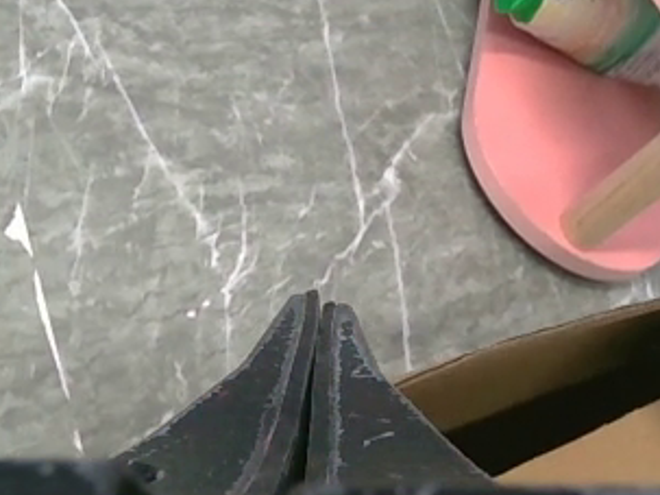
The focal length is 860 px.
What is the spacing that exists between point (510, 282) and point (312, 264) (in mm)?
144

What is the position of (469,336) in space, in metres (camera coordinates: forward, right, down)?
(0.505, 0.083, 0.053)

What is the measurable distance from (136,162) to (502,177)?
235mm

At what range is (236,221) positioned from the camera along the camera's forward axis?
18.47 inches

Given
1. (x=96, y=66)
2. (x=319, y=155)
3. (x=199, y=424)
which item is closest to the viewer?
(x=199, y=424)

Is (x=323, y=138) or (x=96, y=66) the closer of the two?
(x=96, y=66)

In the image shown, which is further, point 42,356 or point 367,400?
point 42,356

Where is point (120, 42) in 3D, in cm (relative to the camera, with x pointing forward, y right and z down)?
(49.6, -12.1, -11.9)

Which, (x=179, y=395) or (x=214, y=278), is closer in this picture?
(x=179, y=395)

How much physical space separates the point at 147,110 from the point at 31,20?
0.262 feet

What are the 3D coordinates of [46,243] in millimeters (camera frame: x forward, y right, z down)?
(410, -135, -2)

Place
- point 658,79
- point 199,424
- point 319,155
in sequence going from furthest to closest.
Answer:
point 658,79, point 319,155, point 199,424

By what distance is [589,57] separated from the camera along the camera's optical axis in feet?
2.124

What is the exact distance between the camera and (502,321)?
0.524 metres

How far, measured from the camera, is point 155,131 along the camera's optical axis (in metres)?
0.474

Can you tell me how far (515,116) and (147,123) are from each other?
0.259 m

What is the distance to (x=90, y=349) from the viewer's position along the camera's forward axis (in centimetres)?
39.3

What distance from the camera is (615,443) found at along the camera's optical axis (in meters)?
0.250

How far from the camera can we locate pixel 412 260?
1.692ft

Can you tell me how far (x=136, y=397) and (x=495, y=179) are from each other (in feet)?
0.905

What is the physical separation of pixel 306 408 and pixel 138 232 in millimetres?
349

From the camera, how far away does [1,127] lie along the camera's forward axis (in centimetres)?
43.0

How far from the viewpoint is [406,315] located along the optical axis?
0.491 m
